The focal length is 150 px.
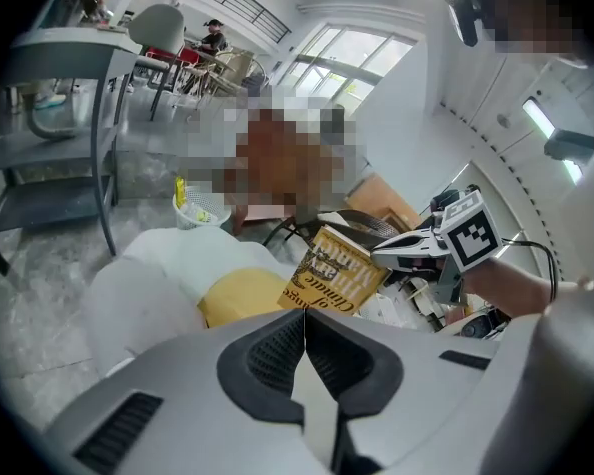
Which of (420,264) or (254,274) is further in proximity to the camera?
(254,274)

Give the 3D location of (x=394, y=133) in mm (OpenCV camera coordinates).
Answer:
(1956, -2115, 2362)

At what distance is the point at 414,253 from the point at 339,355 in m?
0.19

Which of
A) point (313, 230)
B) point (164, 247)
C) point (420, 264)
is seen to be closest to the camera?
point (420, 264)

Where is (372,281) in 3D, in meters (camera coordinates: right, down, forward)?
(0.138, 0.081, 0.254)

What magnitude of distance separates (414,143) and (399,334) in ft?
11.83

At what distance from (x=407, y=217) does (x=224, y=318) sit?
3.06 meters

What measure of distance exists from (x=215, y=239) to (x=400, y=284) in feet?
9.51

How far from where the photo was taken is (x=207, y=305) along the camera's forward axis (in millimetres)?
432

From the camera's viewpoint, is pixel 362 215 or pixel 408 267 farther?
pixel 362 215

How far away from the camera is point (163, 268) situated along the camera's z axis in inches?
13.29

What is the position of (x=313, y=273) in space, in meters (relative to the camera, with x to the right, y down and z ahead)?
(0.032, 0.070, 0.288)

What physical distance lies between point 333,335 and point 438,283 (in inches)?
8.22

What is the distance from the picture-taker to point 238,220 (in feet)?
3.13

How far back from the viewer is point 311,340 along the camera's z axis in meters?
0.10

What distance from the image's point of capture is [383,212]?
8.720 feet

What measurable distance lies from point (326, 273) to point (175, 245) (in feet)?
1.50

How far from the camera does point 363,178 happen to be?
9.164 feet

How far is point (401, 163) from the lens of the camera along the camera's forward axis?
2405 millimetres

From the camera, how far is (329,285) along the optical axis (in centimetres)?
28.1

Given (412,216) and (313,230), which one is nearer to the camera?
(313,230)

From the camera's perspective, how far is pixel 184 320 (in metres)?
0.28

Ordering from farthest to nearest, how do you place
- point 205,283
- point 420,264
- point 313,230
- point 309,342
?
point 313,230, point 205,283, point 420,264, point 309,342
